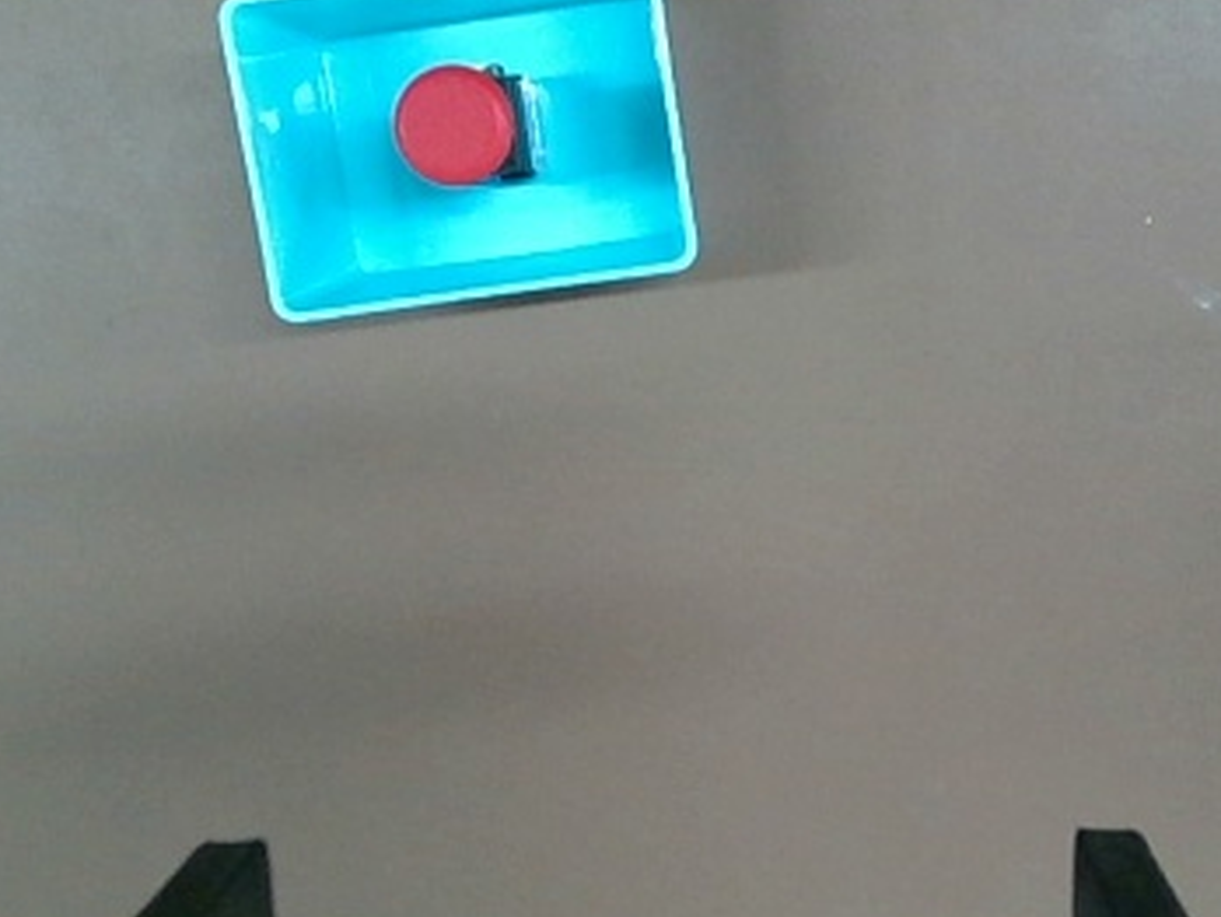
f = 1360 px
To fit around the red button at (456, 113), the fingers should spread 38 mm.
The depth of the red button at (456, 113) is 434 mm.
